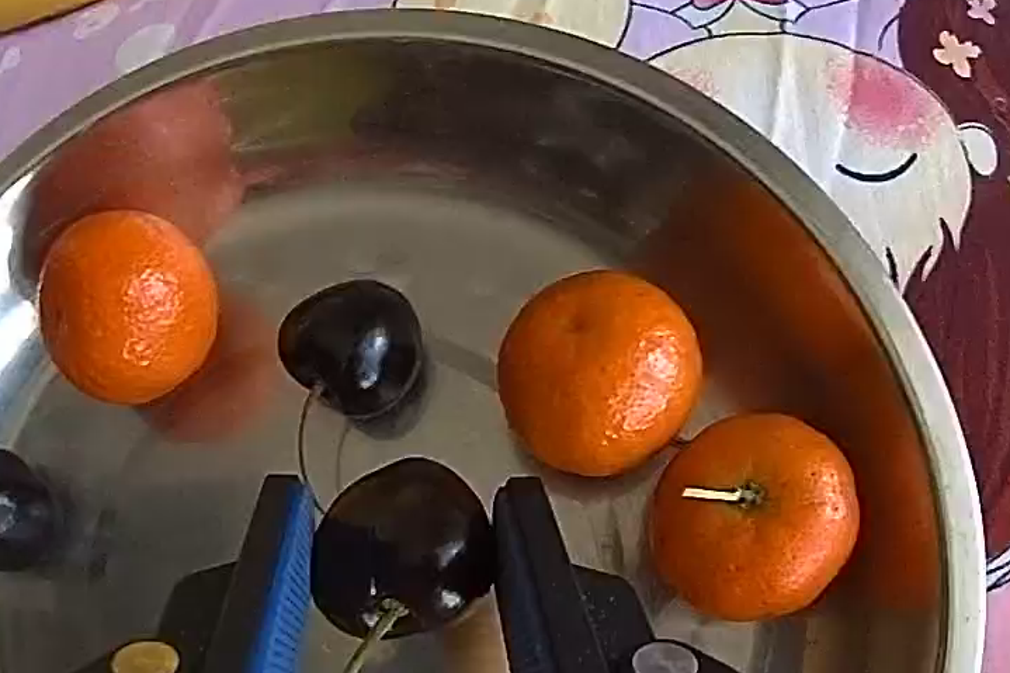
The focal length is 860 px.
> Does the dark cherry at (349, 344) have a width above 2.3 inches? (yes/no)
no
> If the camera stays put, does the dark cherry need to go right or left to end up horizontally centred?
right
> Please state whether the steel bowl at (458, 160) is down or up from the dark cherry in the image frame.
up
